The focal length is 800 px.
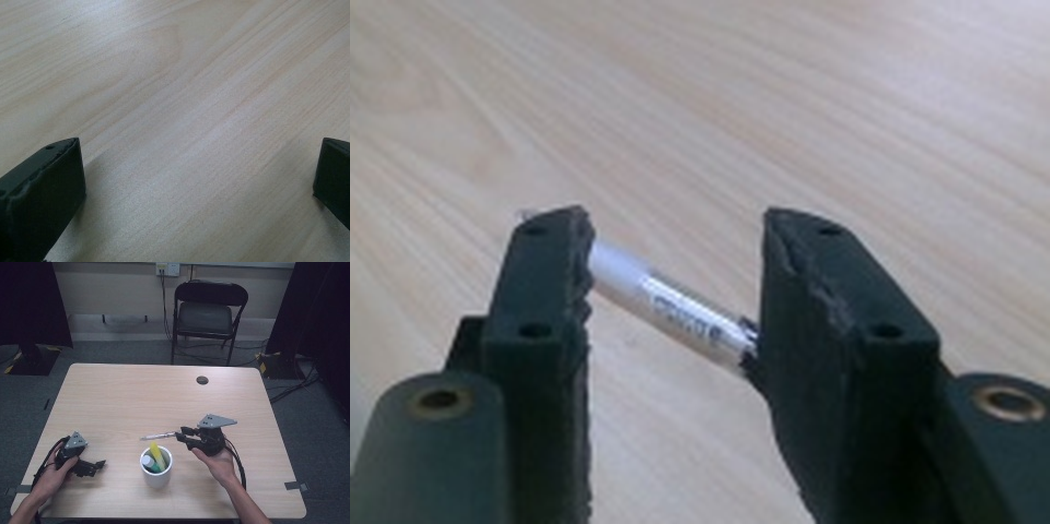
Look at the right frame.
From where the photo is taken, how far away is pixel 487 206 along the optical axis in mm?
272

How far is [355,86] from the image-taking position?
328 mm

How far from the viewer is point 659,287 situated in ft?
0.763

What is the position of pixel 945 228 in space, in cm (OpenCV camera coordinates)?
(7.5, -1.1, 25.7)

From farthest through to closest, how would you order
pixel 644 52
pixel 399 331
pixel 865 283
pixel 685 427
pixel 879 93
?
pixel 644 52
pixel 879 93
pixel 399 331
pixel 685 427
pixel 865 283

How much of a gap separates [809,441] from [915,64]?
0.259m

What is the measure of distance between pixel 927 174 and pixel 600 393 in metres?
0.133

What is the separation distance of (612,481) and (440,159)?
15.0 centimetres

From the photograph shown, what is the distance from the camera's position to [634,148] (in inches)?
11.40

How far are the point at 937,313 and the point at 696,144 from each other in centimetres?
10.4

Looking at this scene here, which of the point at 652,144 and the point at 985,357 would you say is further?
the point at 652,144

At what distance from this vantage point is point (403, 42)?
0.348 m

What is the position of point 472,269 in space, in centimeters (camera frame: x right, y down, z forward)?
(-7.4, 0.2, 25.3)

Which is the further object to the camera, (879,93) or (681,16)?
(681,16)

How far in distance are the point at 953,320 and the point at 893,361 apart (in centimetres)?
16.6

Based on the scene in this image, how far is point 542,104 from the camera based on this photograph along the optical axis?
12.23 inches

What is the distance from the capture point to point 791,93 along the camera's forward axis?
1.009 ft

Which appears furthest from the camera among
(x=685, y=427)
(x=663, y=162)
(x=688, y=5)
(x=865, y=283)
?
(x=688, y=5)

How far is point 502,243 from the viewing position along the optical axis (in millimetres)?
259

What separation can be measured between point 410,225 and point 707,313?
4.49 inches

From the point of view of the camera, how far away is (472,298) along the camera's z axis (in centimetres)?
24.4

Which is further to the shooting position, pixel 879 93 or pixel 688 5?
pixel 688 5

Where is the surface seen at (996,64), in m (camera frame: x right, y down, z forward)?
(0.112, -0.076, 0.314)
